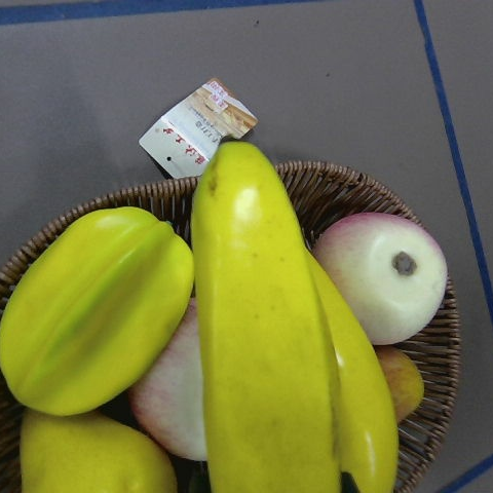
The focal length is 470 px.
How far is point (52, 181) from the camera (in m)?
0.27
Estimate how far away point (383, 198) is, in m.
0.32
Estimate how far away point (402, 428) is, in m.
0.33
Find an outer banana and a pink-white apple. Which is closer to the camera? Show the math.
Outer banana: pixel (269, 365), depth ~ 13.6 cm
Pink-white apple: pixel (383, 261), depth ~ 26.6 cm
Comparison: 13.6 < 26.6
Closer: outer banana
